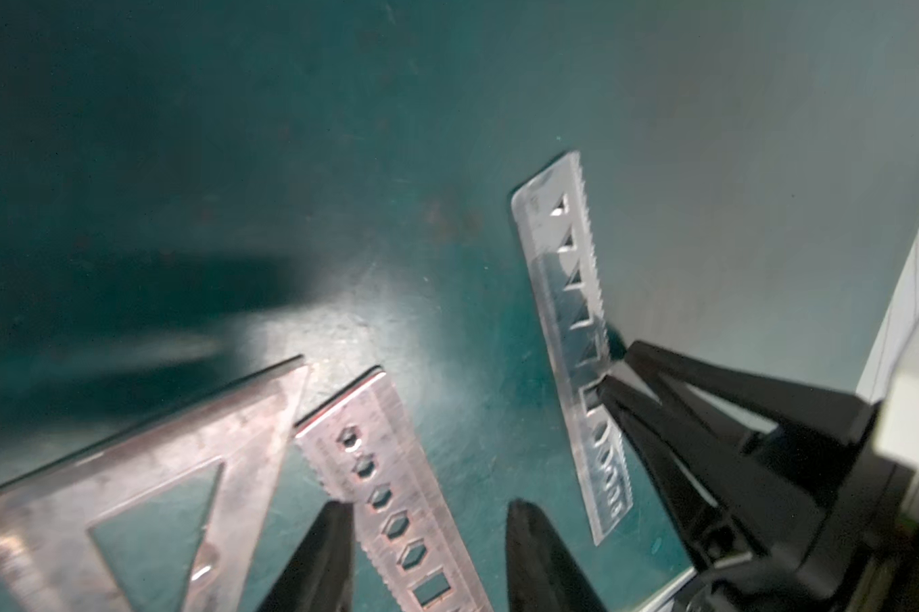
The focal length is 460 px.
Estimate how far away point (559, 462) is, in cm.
20.4
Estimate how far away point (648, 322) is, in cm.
21.3
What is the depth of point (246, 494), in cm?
12.0
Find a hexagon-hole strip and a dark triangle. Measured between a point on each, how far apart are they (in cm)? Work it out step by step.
Hexagon-hole strip: at (387, 476), depth: about 14.7 cm
Dark triangle: at (127, 483), depth: about 10.3 cm
Difference in the image plane: about 5.7 cm
Depth difference = 14.7 - 10.3 = 4.4 cm
Total distance = sqrt(difference in the image plane^2 + depth difference^2) = sqrt(5.7^2 + 4.4^2) = 7.2 cm
